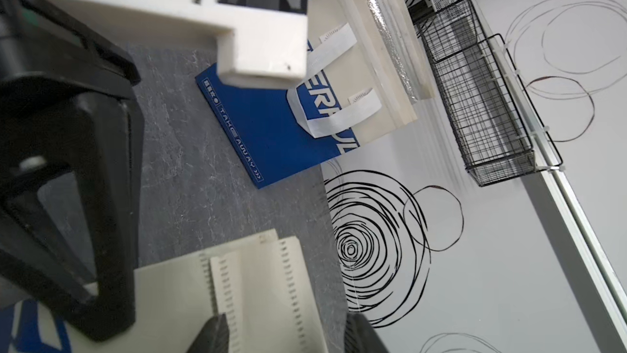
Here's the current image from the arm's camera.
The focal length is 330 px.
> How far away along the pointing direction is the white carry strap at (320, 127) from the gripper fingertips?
0.349 meters ahead.
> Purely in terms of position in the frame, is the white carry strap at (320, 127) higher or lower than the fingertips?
The white carry strap at (320, 127) is higher in the frame.
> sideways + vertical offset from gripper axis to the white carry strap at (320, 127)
It's 0.042 meters to the right and 0.094 meters down in the gripper's frame.
